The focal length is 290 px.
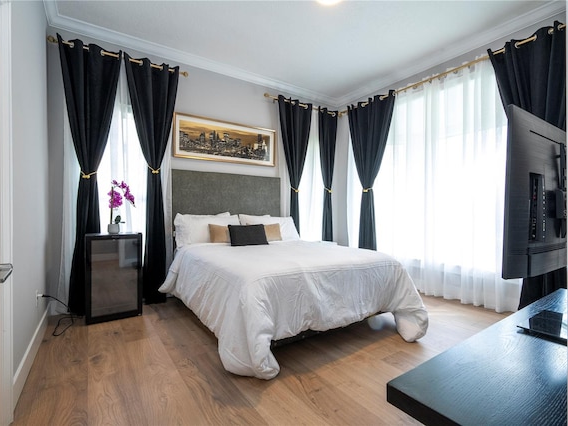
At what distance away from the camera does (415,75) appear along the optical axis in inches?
149

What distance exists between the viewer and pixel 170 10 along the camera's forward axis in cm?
269

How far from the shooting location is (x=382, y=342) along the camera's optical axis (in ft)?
7.53

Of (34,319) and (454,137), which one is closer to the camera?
(34,319)

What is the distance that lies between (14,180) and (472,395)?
2.18 meters

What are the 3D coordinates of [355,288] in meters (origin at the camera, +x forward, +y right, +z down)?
(2.24, 0.54, 0.57)

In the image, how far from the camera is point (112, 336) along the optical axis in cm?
234

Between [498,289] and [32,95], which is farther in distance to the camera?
[498,289]

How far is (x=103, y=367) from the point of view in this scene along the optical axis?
188cm

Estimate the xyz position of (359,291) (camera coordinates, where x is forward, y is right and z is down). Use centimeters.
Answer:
(226, 58, 60)

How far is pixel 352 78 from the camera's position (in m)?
4.11

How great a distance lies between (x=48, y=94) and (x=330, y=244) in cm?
322

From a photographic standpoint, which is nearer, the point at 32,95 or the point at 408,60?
the point at 32,95

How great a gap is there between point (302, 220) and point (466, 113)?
246cm

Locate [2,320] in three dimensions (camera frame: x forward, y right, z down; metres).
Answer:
(1.36, -1.32, 0.51)

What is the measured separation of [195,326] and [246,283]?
108 cm

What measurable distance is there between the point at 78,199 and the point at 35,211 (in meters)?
0.70

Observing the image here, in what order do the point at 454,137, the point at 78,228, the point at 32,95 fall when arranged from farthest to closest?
1. the point at 454,137
2. the point at 78,228
3. the point at 32,95

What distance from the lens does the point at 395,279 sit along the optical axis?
2.45 m

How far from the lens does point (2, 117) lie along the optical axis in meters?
1.38

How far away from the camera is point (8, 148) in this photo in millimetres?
1422

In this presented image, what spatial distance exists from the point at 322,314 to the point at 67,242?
2.53 metres

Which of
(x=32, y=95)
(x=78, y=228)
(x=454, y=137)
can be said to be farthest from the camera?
(x=454, y=137)
